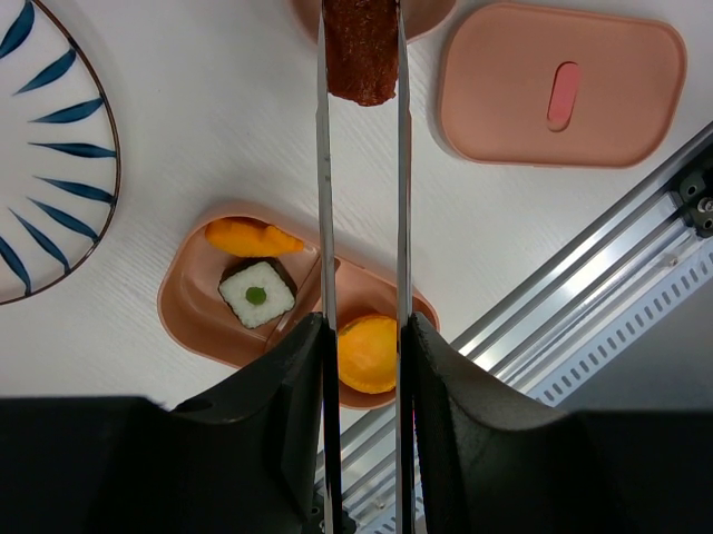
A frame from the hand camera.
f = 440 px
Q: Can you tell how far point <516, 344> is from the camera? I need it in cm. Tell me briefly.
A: It's roughly 38.9 centimetres from the lens.
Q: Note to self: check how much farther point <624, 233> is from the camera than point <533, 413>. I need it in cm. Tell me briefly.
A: Point <624, 233> is 29.9 centimetres farther back.
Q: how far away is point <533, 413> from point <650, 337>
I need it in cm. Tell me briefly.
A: Around 43.1 centimetres.
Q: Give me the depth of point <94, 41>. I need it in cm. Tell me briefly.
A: Roughly 24.5 centimetres.
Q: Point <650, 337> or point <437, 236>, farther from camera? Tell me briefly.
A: Point <650, 337> is the more distant one.
